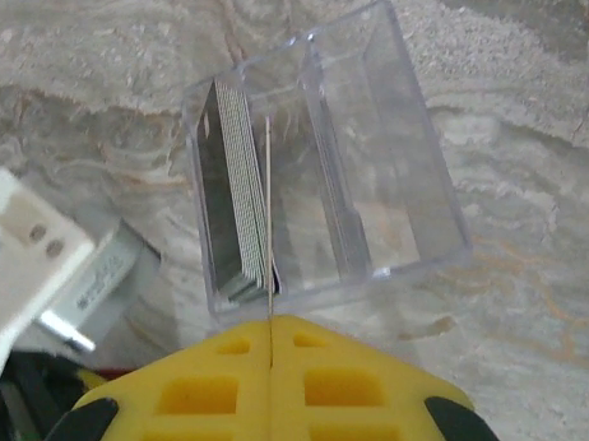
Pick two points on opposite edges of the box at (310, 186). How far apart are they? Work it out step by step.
Physical span ≈ 13.5 cm
Endpoints: (266, 54), (348, 298)
Span in pixels = sqrt((348 - 266)^2 + (298 - 54)^2) = 257 px
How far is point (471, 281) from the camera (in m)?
0.212
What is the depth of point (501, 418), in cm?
19.4
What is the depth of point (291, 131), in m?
0.258
